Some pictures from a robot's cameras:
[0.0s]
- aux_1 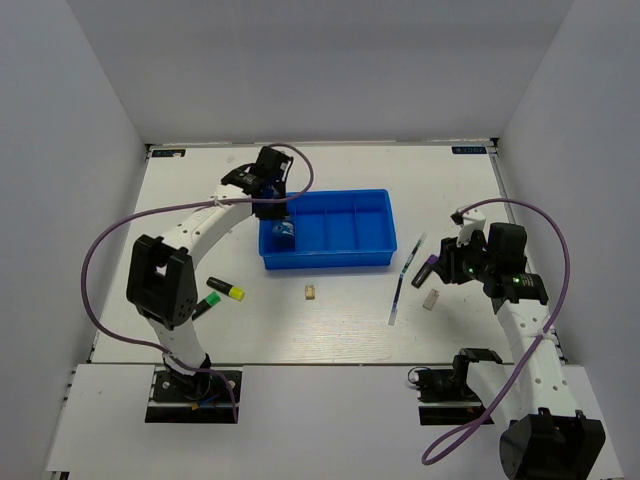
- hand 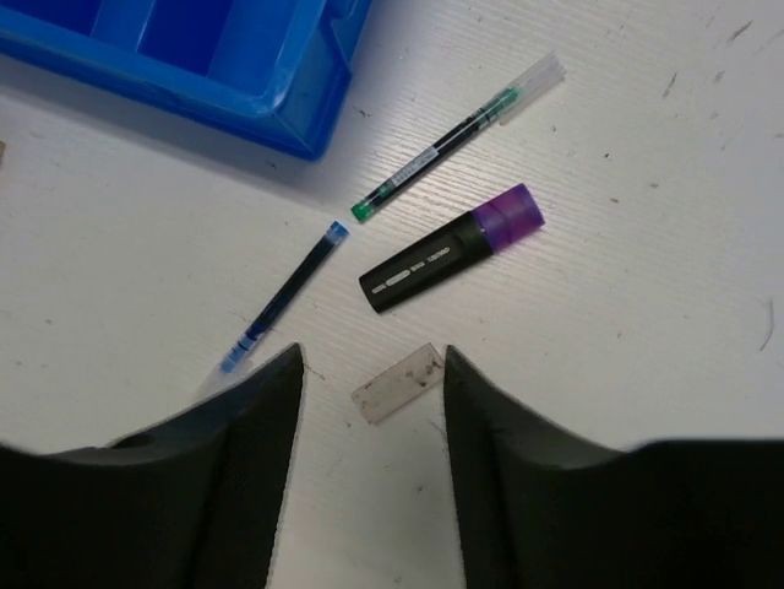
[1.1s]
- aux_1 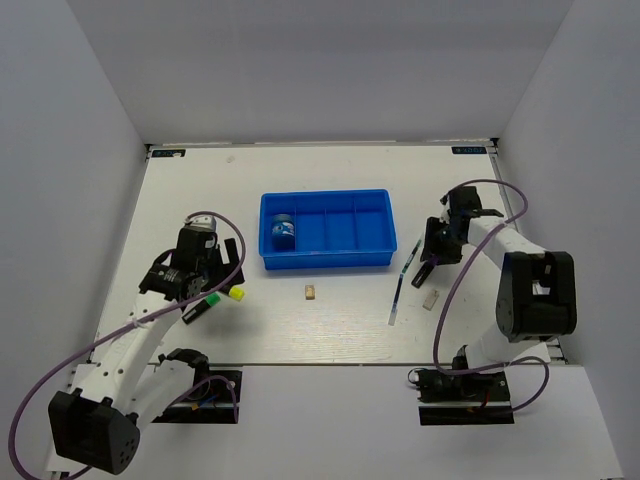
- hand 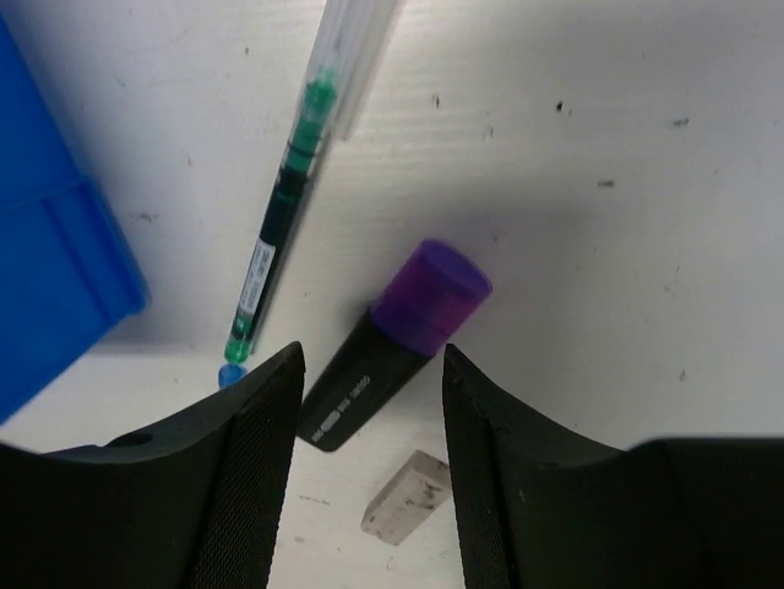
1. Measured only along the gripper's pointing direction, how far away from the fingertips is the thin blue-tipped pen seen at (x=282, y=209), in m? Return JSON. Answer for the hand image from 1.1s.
{"result_m": 0.034}
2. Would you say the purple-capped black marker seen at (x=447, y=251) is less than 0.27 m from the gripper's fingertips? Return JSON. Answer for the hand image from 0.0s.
{"result": true}
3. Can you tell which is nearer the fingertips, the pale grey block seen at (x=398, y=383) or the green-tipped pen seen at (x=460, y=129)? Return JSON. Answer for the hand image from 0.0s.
{"result": "pale grey block"}
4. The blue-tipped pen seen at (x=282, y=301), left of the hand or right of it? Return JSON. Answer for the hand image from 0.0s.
{"result": "left"}
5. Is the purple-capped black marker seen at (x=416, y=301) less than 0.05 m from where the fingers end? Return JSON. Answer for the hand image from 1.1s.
{"result": true}
